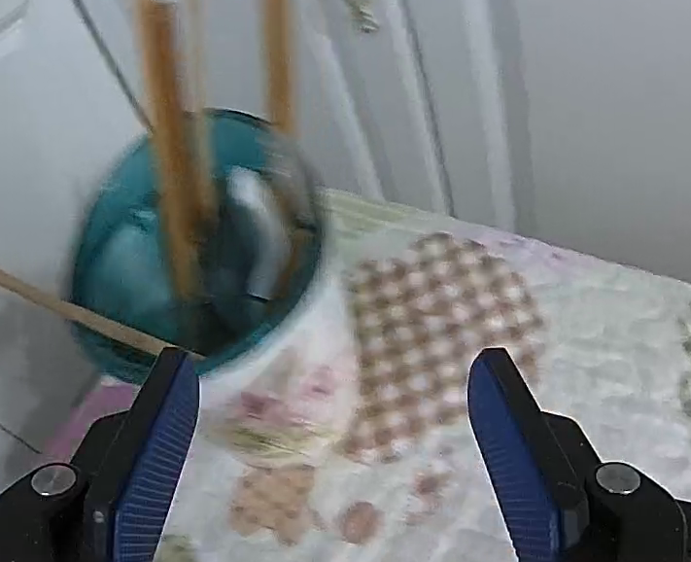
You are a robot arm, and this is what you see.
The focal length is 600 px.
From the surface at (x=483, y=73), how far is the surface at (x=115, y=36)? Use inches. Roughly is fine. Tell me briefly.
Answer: Between the surface at (x=483, y=73) and the surface at (x=115, y=36), the distance is 19 in.
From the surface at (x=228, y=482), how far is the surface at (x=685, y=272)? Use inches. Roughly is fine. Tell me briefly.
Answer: Between the surface at (x=228, y=482) and the surface at (x=685, y=272), the distance is 20 in.
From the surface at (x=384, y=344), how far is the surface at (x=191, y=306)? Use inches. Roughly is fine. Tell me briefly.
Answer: Between the surface at (x=384, y=344) and the surface at (x=191, y=306), the distance is 4 in.
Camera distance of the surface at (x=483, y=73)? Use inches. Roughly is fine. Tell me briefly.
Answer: The camera is separated from the surface at (x=483, y=73) by 19 in.
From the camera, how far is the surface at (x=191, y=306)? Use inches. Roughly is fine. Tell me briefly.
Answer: The surface at (x=191, y=306) is at a depth of 11 in.
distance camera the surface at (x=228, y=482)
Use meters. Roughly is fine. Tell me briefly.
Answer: The surface at (x=228, y=482) lies at roughly 0.30 m from the camera.
